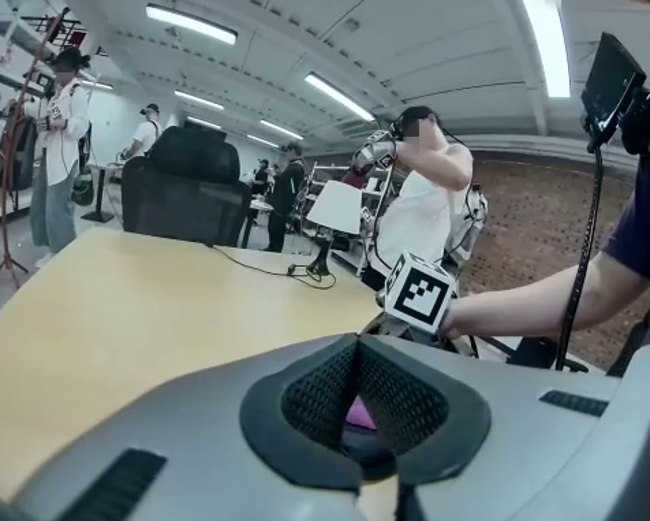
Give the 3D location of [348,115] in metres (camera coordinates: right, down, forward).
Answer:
(0.438, -3.094, 3.761)

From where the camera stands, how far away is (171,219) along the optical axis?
70.9 cm

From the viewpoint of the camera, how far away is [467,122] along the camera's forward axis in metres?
2.325

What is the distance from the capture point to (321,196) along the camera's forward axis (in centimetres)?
75.7

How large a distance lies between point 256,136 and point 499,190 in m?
5.910

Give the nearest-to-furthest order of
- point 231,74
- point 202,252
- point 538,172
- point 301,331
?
point 301,331 → point 202,252 → point 538,172 → point 231,74

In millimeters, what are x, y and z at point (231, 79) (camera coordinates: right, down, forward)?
(-1923, -3335, 2969)

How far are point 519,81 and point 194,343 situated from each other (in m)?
3.074

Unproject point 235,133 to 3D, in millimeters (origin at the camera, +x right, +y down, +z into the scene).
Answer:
(-2626, -3479, 5037)

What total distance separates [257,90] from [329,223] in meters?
4.282

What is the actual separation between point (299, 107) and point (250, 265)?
447.9 cm

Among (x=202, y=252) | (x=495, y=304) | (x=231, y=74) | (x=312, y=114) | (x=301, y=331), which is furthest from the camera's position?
(x=312, y=114)

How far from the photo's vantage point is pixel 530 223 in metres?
1.820

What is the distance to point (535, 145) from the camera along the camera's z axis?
1497 mm

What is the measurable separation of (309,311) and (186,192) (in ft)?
2.170

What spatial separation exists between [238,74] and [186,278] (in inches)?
176.60

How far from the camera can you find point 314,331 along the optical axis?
0.466 meters

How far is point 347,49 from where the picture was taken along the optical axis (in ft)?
5.867

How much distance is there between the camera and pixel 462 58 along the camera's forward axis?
123.3 centimetres

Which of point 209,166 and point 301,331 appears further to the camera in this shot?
point 209,166

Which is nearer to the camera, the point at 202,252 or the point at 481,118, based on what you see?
the point at 202,252

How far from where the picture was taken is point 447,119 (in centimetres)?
251.9

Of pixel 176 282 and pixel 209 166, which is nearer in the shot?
pixel 176 282
